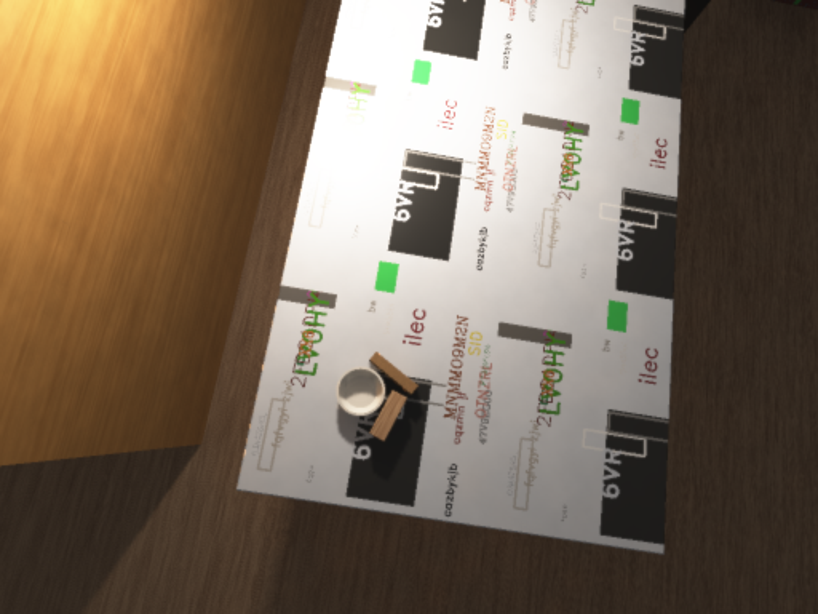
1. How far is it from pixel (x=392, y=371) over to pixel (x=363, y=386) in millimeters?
51 millimetres
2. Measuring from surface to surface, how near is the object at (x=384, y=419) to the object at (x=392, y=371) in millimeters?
9 millimetres
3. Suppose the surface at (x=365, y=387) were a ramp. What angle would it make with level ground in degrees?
1°
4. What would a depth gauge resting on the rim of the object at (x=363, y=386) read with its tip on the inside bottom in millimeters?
20 millimetres
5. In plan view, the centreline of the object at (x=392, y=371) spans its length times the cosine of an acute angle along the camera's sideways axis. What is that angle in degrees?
39°
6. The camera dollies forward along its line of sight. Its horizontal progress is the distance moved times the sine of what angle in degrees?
14°
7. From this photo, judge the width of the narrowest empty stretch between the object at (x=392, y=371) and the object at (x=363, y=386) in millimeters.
8 millimetres
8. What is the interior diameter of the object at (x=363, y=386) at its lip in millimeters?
65 millimetres
